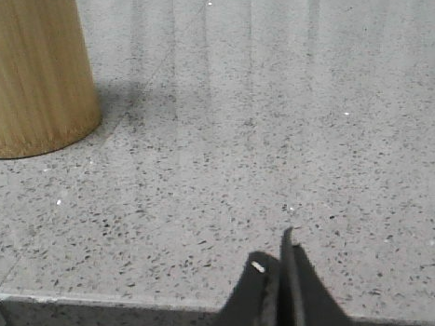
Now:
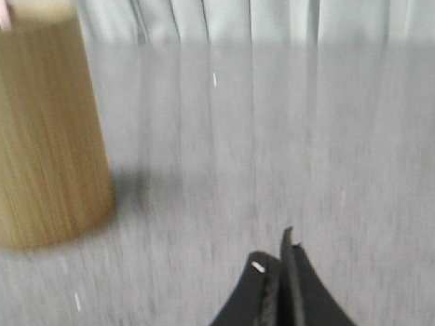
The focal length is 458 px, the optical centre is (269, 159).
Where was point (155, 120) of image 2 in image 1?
[145, 39]
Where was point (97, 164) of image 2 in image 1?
[80, 65]
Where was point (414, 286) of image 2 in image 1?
[420, 196]
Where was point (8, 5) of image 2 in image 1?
out of view
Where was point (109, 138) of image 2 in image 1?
[96, 54]
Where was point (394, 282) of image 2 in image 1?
[398, 192]
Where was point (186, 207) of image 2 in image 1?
[178, 119]
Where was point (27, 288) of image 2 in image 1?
[5, 189]
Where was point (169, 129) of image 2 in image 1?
[160, 48]
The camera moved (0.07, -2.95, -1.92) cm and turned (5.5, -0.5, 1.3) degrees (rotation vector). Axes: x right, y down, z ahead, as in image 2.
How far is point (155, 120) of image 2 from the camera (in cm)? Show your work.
In image 1: (145, 39)
Lens distortion: small
With the camera's turn undone = (145, 39) rotated by (-5.5, 0.5, -1.3) degrees = (150, 88)
Parallax in y = 88 - 120 = -32 px
Pixels from centre = 88 - 159 = -71 px
Depth = (focal length * move down - pixels from centre * move ahead) / parallax = (458 * (-2.95) - (-71) * (-1.92)) / (-32) = (-1351.1 - 136.32) / (-32) = -1487.42 / (-32) = 46.5 cm
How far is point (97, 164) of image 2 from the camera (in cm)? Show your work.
In image 1: (80, 65)
Lens distortion: small
With the camera's turn undone = (80, 65) rotated by (-5.5, 0.5, -1.3) degrees = (86, 114)
Parallax in y = 114 - 164 = -50 px
Pixels from centre = 114 - 159 = -45 px
Depth = (focal length * move down - pixels from centre * move ahead) / parallax = (458 * (-2.95) - (-45) * (-1.92)) / (-50) = (-1351.1 - 86.4) / (-50) = -1437.5 / (-50) = 28.8 cm
